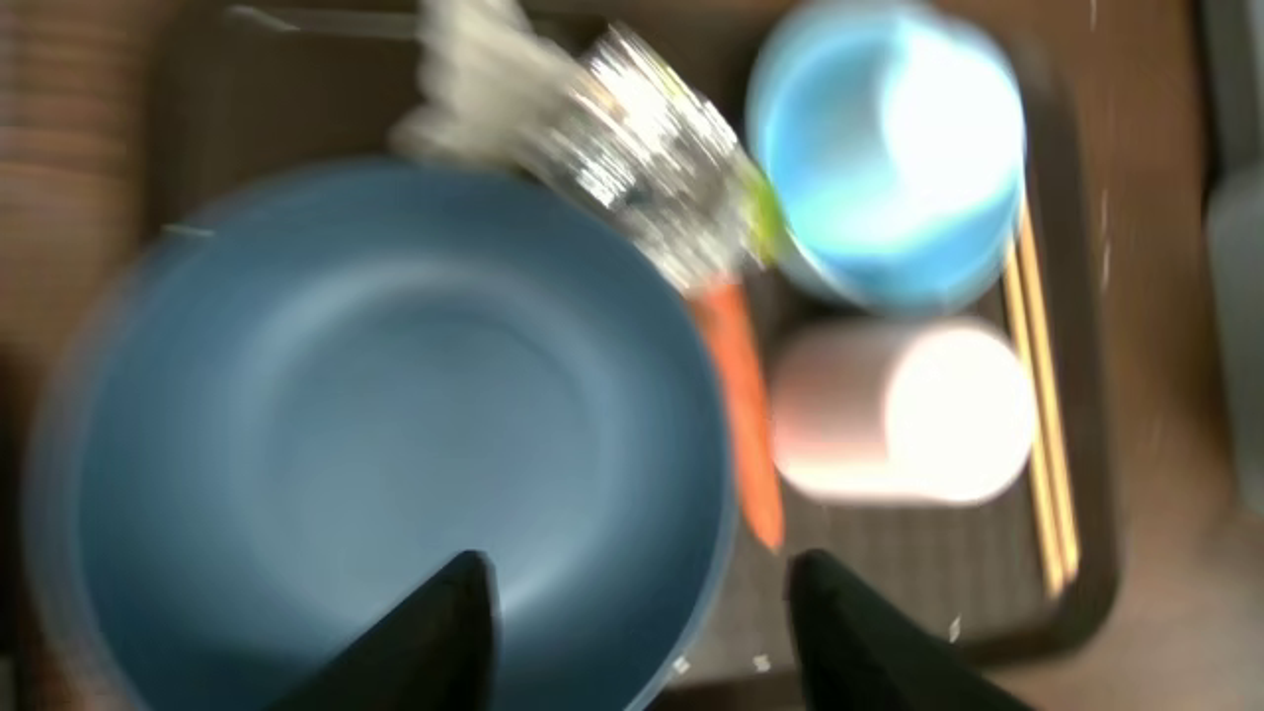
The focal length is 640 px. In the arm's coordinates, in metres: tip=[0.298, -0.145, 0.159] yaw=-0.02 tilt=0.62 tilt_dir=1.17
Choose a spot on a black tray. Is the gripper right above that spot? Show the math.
Black tray: pixel (283, 89)
Spot straight below the gripper: (529, 488)
Gap right in the image ~ -0.097 m
Gap up in the image ~ 0.150 m
Image right, in the arm's axes = (cos(yaw), sin(yaw)) = (cos(-0.02), sin(-0.02)) = (1.000, -0.020)
Image up, in the arm's axes = (-sin(yaw), cos(yaw)) = (0.020, 1.000)
Move = gap right * image right + gap up * image up = -0.097 * (1.000, -0.020) + 0.150 * (0.020, 1.000) = (-0.094, 0.152) m
New position = tip + move = (0.298, -0.145) + (-0.094, 0.152) = (0.204, 0.007) m
Length of the move = sqrt((-0.094)**2 + 0.152**2) = 0.179 m
Lined up (within 0.02 m)? 0.179 >= 0.02, so no
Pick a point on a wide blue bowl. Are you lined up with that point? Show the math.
Wide blue bowl: pixel (388, 384)
Spot straight below the gripper: (529, 488)
Gap right in the image ~ -0.054 m
Gap up in the image ~ 0.039 m
Image right, in the arm's axes = (cos(yaw), sin(yaw)) = (cos(-0.02), sin(-0.02)) = (1.000, -0.020)
Image up, in the arm's axes = (-sin(yaw), cos(yaw)) = (0.020, 1.000)
Move = gap right * image right + gap up * image up = -0.054 * (1.000, -0.020) + 0.039 * (0.020, 1.000) = (-0.053, 0.040) m
New position = tip + move = (0.298, -0.145) + (-0.053, 0.040) = (0.245, -0.105) m
Length of the move = sqrt((-0.053)**2 + 0.040**2) = 0.066 m
Lined up (within 0.02 m)? 0.066 >= 0.02, so no
